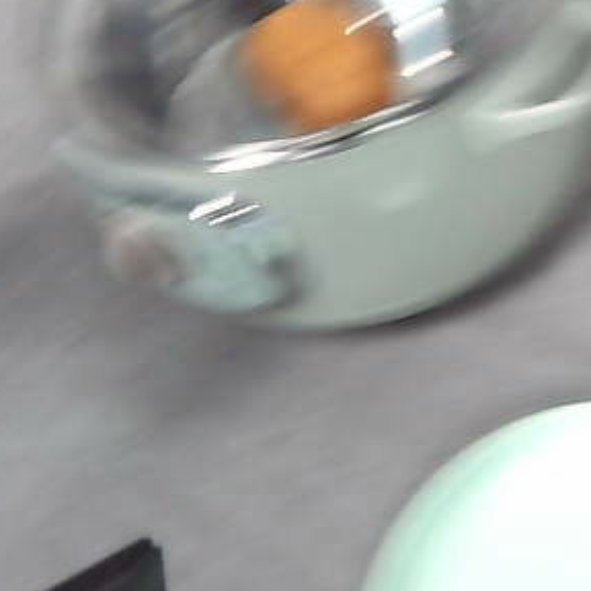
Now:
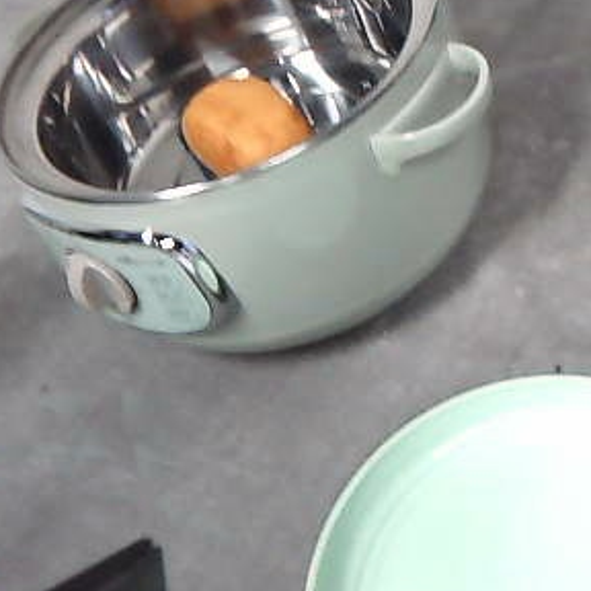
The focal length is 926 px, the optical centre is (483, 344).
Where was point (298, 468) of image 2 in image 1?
[354, 470]
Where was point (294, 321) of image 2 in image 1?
[360, 306]
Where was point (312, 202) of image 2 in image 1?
[397, 183]
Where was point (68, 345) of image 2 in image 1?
[99, 294]
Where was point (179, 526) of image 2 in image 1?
[220, 524]
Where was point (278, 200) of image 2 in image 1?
[357, 180]
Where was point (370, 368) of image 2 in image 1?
[438, 358]
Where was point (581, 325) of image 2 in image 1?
out of view
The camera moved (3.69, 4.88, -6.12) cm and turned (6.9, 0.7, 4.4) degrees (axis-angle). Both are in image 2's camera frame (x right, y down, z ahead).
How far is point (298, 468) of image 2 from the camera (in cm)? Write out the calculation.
In image 1: (354, 470)
Lens distortion: small
Corrected for the turn = (354, 470) rotated by (-6.9, -0.7, -4.4) degrees = (354, 597)
Parallax in y = 597 − 468 = 129 px
Pixels from centre = 597 − 344 = 253 px
Depth = (focal length × move down − pixels from centre × move ahead) ÷ parallax = (926 × 4.88 − 253 × (-6.12)) ÷ 129 = (4518.88 − (-1548.36)) ÷ 129 = 6067.24 ÷ 129 = 47.0 cm
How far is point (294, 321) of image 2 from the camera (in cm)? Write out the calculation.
In image 1: (360, 306)
Lens distortion: small
Corrected for the turn = (360, 306) rotated by (-6.9, -0.7, -4.4) degrees = (350, 428)
Parallax in y = 428 − 321 = 107 px
Pixels from centre = 428 − 344 = 84 px
Depth = (focal length × move down − pixels from centre × move ahead) ÷ parallax = (926 × 4.88 − 84 × (-6.12)) ÷ 107 = (4518.88 − (-514.08)) ÷ 107 = 5032.96 ÷ 107 = 47.0 cm
